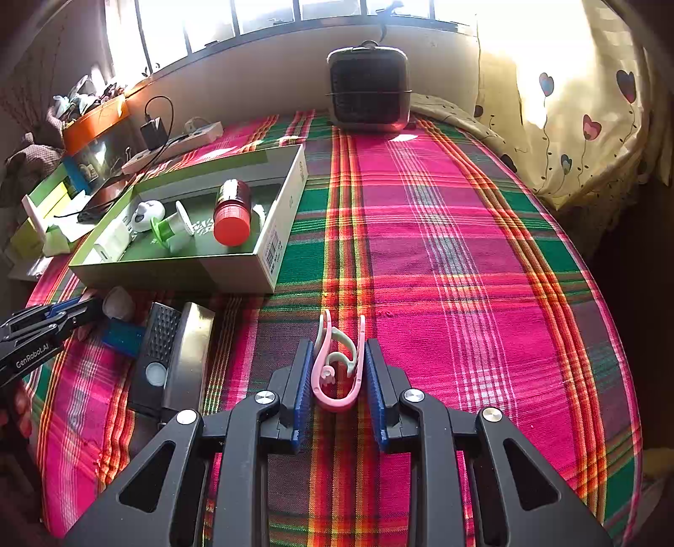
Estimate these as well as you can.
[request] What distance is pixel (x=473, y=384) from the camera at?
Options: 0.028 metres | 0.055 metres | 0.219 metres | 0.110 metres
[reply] 0.110 metres
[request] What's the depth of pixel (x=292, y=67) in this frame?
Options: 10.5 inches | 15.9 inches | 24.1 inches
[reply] 15.9 inches
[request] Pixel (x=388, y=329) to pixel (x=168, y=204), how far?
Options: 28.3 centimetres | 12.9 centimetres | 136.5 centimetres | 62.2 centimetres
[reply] 28.3 centimetres
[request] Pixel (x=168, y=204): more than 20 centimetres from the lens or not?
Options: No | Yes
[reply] Yes
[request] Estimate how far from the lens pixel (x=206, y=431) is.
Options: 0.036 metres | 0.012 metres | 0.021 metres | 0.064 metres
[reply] 0.064 metres
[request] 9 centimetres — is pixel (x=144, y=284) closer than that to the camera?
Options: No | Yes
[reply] No
